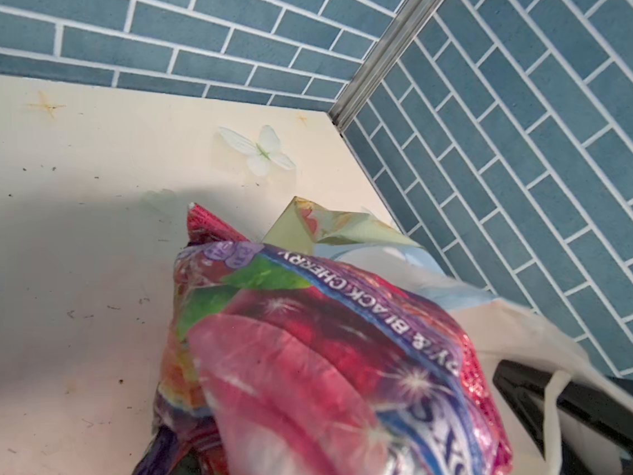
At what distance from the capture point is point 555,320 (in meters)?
0.562

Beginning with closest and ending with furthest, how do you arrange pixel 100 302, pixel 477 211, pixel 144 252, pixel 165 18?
pixel 100 302 < pixel 144 252 < pixel 165 18 < pixel 477 211

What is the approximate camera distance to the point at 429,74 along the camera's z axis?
65.1 cm

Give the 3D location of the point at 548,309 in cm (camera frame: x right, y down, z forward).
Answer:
(35.5, 10.6, 56.7)

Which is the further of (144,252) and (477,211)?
(477,211)

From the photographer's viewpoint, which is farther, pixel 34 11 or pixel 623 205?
pixel 623 205

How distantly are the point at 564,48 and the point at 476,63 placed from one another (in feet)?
0.373

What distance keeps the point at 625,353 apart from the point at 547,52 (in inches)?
15.85

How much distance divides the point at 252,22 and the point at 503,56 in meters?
0.361

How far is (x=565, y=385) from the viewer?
5.96 inches

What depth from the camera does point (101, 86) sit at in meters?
0.427

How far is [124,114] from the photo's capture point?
16.51 inches

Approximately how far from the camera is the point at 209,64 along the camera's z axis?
0.501 meters

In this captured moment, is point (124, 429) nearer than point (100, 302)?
Yes

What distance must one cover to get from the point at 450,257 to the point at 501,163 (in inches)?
6.42

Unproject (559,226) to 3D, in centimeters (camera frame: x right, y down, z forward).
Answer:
(35.1, -1.1, 55.0)

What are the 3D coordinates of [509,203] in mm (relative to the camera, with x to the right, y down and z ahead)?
(298, -44, 589)

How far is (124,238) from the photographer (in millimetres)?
340

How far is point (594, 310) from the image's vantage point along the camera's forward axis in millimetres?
531

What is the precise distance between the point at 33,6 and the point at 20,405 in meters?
0.315

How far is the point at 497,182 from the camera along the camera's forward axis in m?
0.598

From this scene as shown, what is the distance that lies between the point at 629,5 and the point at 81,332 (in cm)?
67.4

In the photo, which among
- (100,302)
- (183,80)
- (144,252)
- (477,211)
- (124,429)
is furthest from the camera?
(477,211)
